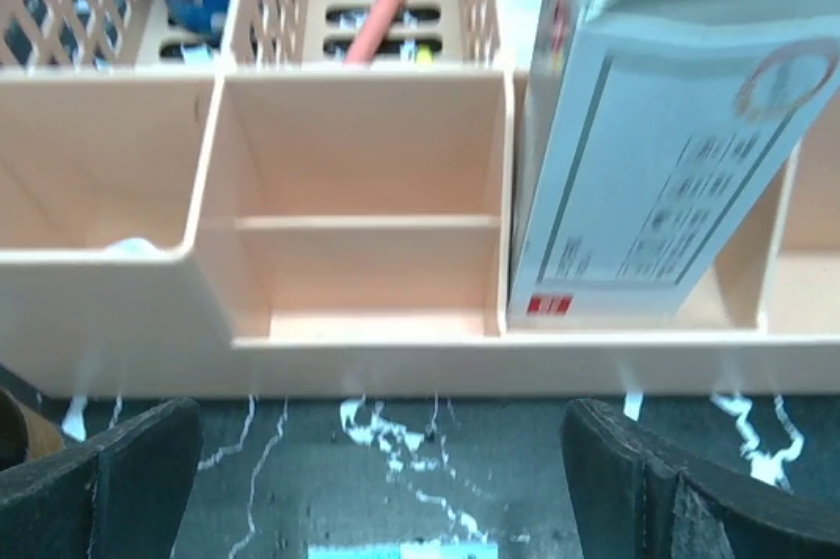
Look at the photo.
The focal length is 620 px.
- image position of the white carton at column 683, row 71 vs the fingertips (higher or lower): higher
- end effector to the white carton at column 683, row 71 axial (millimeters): 26
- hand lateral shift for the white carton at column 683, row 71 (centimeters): right: 6
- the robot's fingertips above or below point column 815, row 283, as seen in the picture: below
